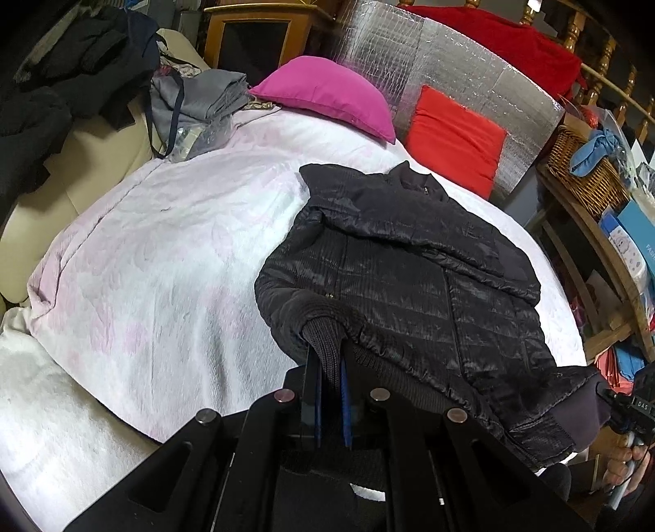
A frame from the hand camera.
Tell me the distance between the camera and the surface at (333, 273).
A) 199 mm B) 302 mm
Answer:
B
Compute the depth of the surface at (321, 285) in camera coordinates.
A) 165 mm B) 283 mm C) 485 mm
Answer:
B
Depth to the surface at (231, 356), please.
A) 943 mm B) 235 mm C) 471 mm
Answer:
B
What's the straight distance from the surface at (294, 145) over to the surface at (231, 356)?
A) 528 mm B) 848 mm
Answer:
A
Give me the range from the camera to the surface at (363, 202).
A) 370 mm B) 264 mm C) 188 mm D) 520 mm
Answer:
A
Relative to the surface at (232, 400), how far back does the surface at (141, 166) sit?
A) 286 mm B) 114 mm C) 181 mm
Answer:
C
